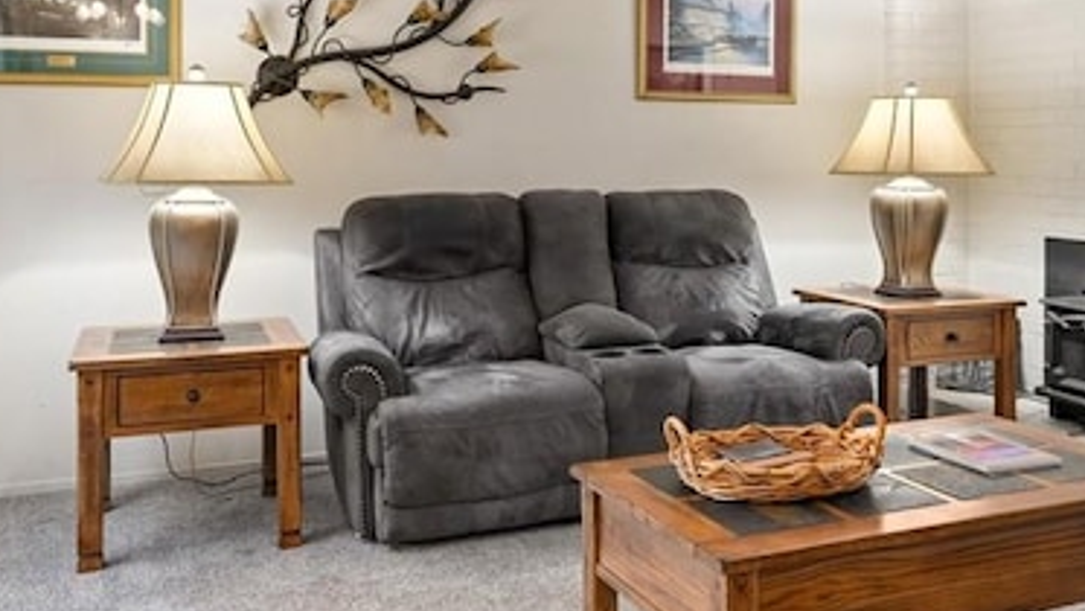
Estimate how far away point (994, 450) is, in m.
2.547
